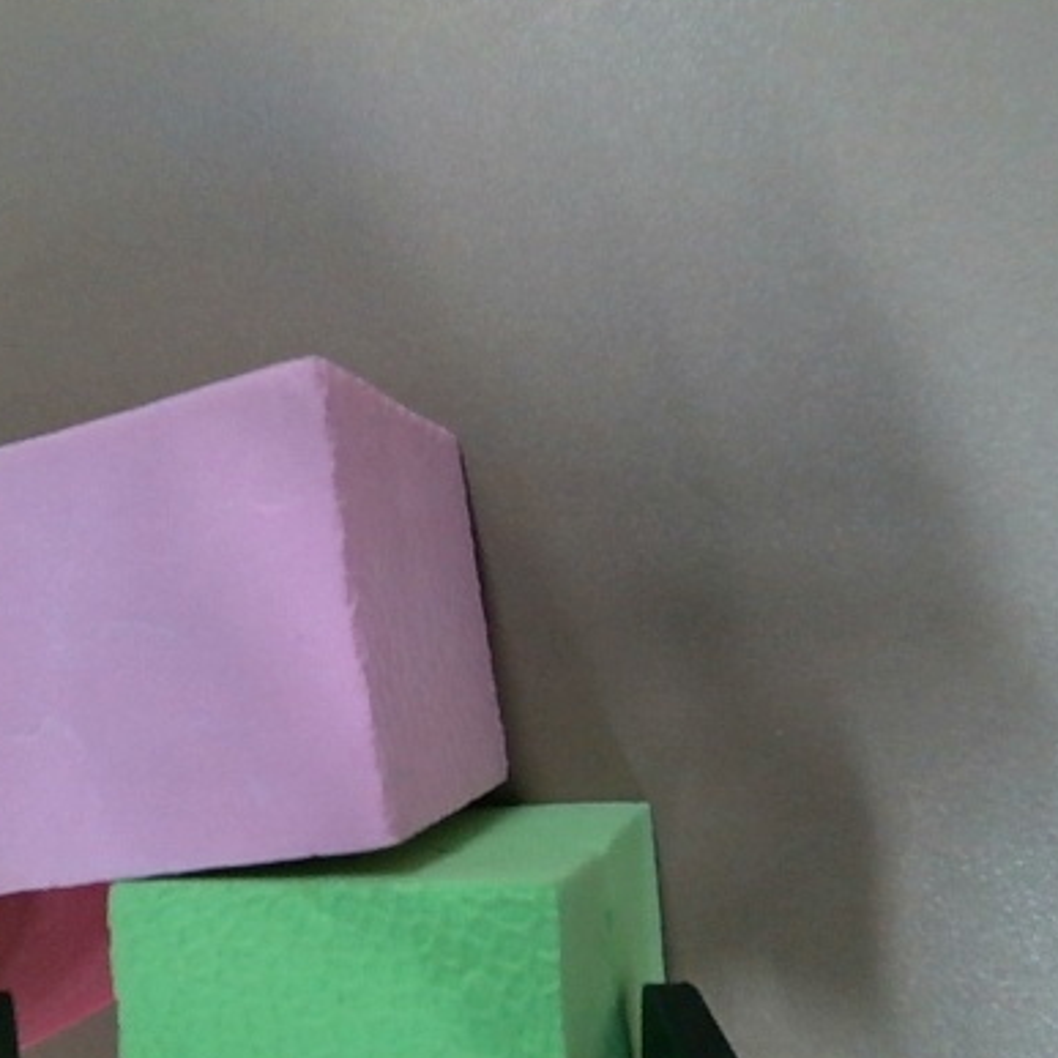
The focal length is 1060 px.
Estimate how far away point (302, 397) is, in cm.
12.1
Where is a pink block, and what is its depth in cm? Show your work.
Location: (211, 627)
Edges: (182, 397), (242, 861)
Size in the image = √((242 − 182)² + (861 − 397)²) = 468 px
Real size ≈ 5.5 cm
Depth = focal length × real size ÷ size in the image = 1060 × 5.5 ÷ 468 = 12.5 cm
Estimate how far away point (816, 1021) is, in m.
0.16
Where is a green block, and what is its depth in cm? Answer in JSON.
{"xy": [381, 1045], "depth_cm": 11.9}
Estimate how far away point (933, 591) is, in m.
0.15
